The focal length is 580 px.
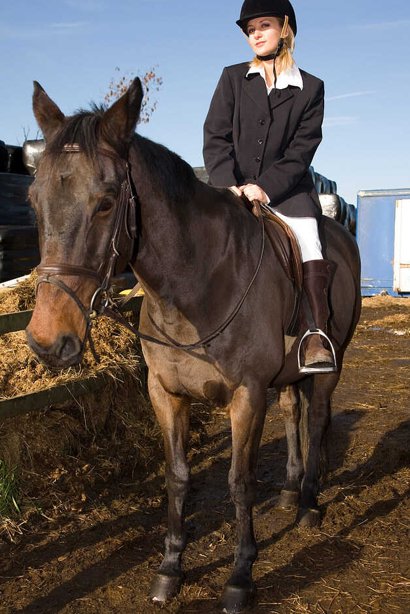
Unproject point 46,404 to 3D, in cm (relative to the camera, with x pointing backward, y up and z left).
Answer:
(-436, -73, 119)

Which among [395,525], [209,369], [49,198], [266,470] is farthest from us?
[266,470]

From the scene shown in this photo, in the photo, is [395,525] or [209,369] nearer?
[209,369]

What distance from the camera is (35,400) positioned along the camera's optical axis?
4249 mm

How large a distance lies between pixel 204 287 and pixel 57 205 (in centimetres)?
96

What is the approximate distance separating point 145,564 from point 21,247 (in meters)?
4.42

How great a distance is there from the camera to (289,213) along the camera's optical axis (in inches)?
145

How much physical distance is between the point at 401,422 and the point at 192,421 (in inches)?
87.8

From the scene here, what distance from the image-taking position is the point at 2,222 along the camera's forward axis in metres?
7.81

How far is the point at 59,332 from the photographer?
2.24m

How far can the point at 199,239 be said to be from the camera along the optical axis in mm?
2944

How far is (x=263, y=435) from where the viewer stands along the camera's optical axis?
5.94 meters

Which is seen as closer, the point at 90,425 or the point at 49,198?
the point at 49,198

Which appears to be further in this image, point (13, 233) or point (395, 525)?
point (13, 233)

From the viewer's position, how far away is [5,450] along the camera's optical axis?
169 inches

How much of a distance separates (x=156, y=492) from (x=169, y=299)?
7.38 feet

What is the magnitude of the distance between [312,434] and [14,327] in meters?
2.33

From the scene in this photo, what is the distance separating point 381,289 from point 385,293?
7.4 inches

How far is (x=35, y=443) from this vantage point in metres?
4.59

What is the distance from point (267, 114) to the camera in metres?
3.56

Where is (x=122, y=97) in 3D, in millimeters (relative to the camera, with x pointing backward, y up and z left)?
(-2305, 837, 331)

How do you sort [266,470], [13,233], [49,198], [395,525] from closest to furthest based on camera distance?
[49,198] < [395,525] < [266,470] < [13,233]

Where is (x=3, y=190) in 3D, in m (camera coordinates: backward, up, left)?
(-7.77, 1.57, 2.70)
